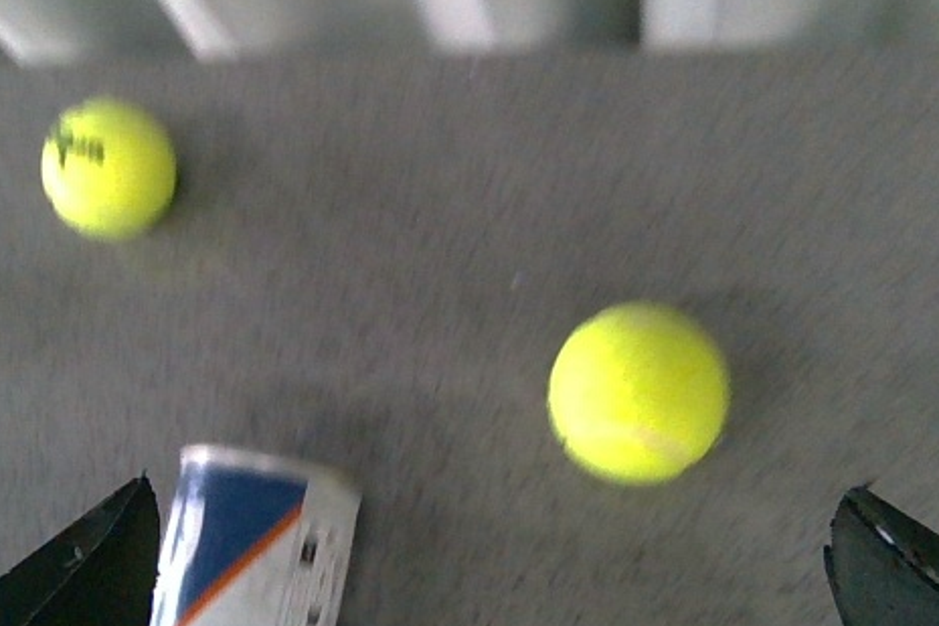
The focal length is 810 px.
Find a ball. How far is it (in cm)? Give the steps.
Location: (640, 387)
Edges: (639, 302), (639, 483)
Size in the image = 483 - 302 = 181 px
True size ≈ 6.8 cm
Distance from the camera = focal length * true size / size in the image = 810 * 6.8 / 181 = 30.4 cm
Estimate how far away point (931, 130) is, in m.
0.368
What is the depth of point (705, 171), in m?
0.387
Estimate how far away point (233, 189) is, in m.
0.458
